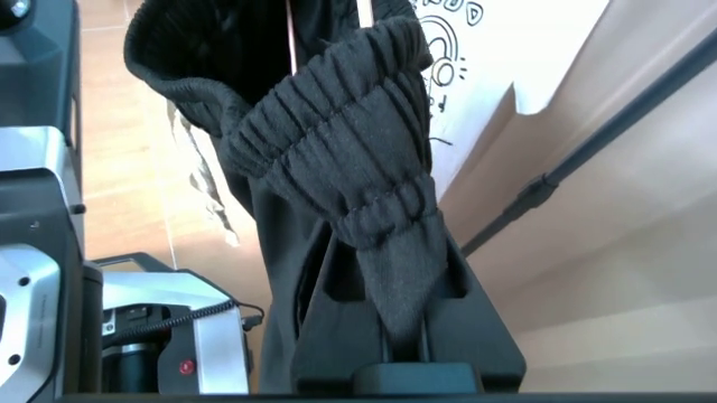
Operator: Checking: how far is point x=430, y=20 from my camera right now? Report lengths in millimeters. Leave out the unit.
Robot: 618
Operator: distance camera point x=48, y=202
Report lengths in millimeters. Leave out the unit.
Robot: 338
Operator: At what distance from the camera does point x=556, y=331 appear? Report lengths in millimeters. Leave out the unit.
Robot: 815
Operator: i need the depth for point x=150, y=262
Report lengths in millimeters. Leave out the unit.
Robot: 904
